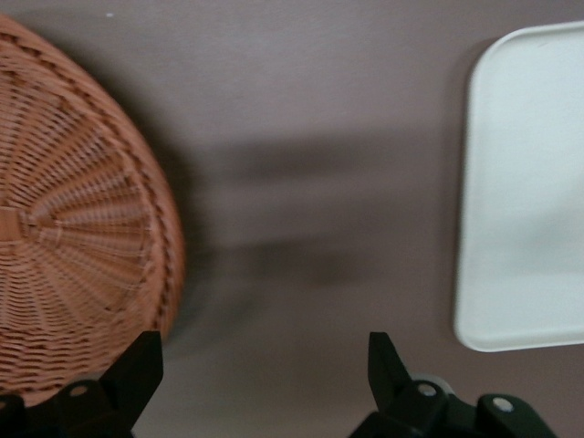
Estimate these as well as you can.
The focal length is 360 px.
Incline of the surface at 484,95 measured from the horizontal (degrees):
2
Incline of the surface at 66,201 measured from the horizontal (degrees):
1
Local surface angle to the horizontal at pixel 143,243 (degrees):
29
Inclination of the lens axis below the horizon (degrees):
71
